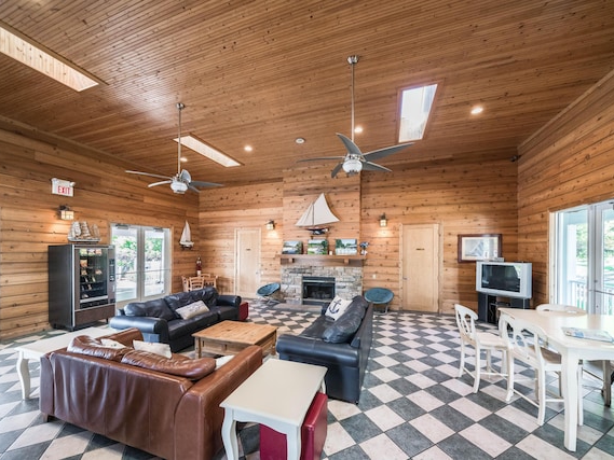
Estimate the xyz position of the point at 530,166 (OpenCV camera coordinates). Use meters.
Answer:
(4.26, -1.21, 4.96)

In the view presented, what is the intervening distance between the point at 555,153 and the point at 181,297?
21.5 feet

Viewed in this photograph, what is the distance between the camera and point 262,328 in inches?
144

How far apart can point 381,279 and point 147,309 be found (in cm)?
496

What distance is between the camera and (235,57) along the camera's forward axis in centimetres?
285

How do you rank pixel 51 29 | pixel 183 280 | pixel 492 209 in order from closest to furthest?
1. pixel 51 29
2. pixel 492 209
3. pixel 183 280

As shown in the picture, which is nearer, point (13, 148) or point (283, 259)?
point (13, 148)

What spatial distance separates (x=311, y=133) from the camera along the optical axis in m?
4.60

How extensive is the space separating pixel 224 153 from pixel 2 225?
3.76 metres

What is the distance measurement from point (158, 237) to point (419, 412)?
707cm

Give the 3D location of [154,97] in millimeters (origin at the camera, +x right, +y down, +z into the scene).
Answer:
(-2084, -1816, 3571)

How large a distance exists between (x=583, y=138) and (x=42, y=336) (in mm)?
8662

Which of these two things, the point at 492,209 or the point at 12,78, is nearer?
the point at 12,78

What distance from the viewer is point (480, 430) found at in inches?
86.4

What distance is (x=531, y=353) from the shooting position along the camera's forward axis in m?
2.47

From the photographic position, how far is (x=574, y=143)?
3.71 meters

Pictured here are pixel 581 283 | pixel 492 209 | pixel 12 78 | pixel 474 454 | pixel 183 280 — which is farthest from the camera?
pixel 183 280

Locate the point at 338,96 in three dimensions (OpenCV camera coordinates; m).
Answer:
(0.42, -1.80, 3.50)

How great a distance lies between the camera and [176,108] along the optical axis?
3.84 metres

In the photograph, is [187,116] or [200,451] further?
[187,116]

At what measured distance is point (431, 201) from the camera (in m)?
6.15

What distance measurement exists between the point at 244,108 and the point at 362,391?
3972 millimetres

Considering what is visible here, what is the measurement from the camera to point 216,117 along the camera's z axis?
13.5 feet
